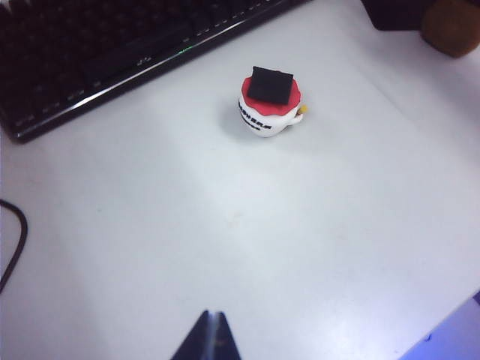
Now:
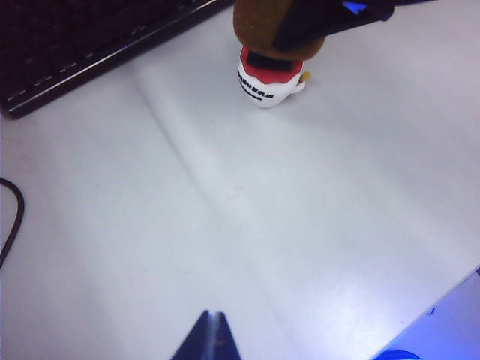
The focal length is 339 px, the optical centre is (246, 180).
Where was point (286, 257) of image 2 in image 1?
[282, 285]
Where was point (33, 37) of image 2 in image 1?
[43, 65]
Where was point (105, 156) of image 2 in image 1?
[108, 181]
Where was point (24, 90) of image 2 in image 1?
[32, 116]
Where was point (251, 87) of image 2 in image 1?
[250, 118]
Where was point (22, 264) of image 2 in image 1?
[23, 287]
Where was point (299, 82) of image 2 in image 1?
[297, 115]
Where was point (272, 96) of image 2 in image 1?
[270, 127]
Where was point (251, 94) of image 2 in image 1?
[250, 124]
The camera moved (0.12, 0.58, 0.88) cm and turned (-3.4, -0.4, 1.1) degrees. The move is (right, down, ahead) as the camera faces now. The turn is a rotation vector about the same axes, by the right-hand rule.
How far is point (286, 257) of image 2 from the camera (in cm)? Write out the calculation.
Match in image 1: (282, 285)
Lens distortion: small
Corrected for the turn = (282, 285) rotated by (3.4, 0.4, -1.1) degrees = (286, 263)
Disparity in y = 263 − 257 = 6 px, too small to triangulate
Estimated depth ≈ 25.4 cm
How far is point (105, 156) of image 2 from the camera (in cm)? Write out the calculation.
Match in image 1: (108, 181)
Lens distortion: small
Corrected for the turn = (108, 181) rotated by (3.4, 0.4, -1.1) degrees = (110, 164)
Disparity in y = 164 − 156 = 8 px, too small to triangulate
Estimated depth ≈ 28.3 cm
